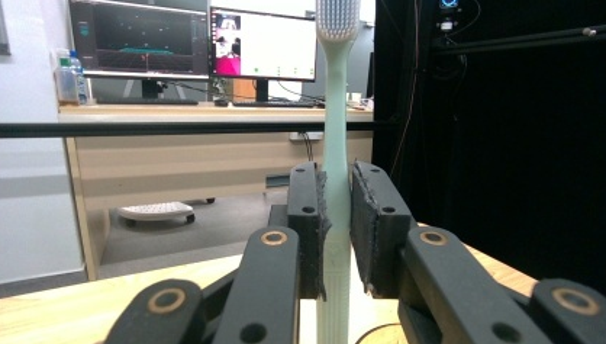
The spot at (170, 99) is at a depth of 1.7 metres.
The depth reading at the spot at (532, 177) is 1.1 metres.
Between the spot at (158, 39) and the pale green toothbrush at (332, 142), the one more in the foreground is the pale green toothbrush at (332, 142).
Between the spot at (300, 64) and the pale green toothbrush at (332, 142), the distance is 1.8 metres.
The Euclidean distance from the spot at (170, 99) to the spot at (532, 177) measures 1.7 metres.
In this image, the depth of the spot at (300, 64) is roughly 1.8 metres.
